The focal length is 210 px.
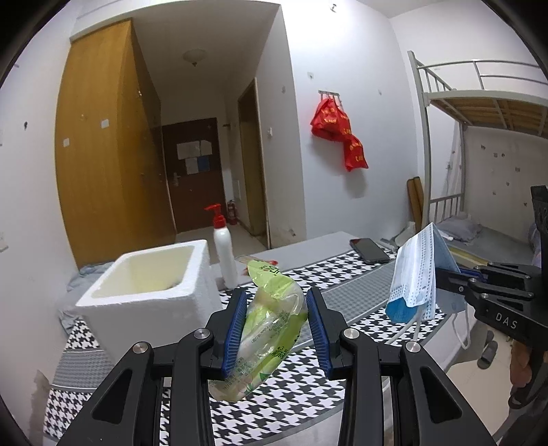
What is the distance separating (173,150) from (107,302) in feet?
12.684

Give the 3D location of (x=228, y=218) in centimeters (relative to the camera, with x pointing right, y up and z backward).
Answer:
(-89.3, 39.3, -389.7)

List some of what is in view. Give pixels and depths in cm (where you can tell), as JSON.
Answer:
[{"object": "green plastic packet", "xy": [271, 323], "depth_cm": 10.0}, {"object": "masks", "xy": [416, 274], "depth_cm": 12.3}, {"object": "white foam box", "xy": [151, 292]}, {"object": "bunk bed", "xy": [491, 105]}]

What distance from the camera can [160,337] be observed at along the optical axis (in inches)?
7.69

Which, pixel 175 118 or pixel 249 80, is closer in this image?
pixel 249 80

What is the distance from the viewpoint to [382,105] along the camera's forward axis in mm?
1556

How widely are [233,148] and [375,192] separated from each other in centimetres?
243.9

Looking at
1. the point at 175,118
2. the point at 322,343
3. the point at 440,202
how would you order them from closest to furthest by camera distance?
the point at 322,343
the point at 440,202
the point at 175,118

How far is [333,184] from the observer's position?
1.581 meters

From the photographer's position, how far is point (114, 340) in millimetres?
183

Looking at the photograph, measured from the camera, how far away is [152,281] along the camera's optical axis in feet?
1.080

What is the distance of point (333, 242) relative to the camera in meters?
0.702

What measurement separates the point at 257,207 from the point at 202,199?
1359mm

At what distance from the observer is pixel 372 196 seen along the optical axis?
178.0cm

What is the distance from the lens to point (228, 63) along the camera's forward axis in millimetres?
2085

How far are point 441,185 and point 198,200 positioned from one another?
3809 millimetres

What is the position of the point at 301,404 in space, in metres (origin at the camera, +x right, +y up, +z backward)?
(0.032, -0.210, -0.207)
